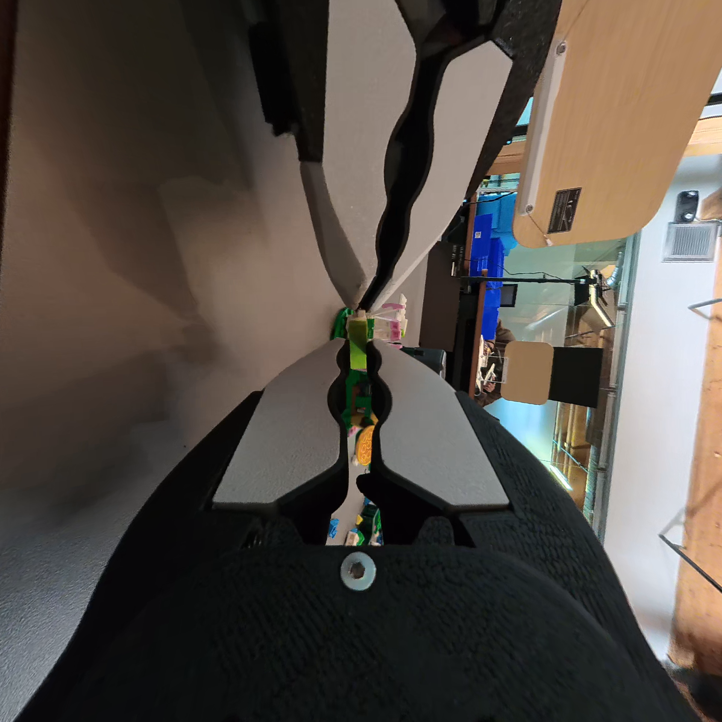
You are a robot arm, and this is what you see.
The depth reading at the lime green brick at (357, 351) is 5.4 inches.
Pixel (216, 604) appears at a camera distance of 1.8 inches.
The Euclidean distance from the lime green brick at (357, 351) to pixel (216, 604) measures 4.0 inches.
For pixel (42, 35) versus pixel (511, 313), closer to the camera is pixel (42, 35).
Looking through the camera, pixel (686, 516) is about 121.4 inches away.
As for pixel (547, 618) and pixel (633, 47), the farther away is pixel (633, 47).
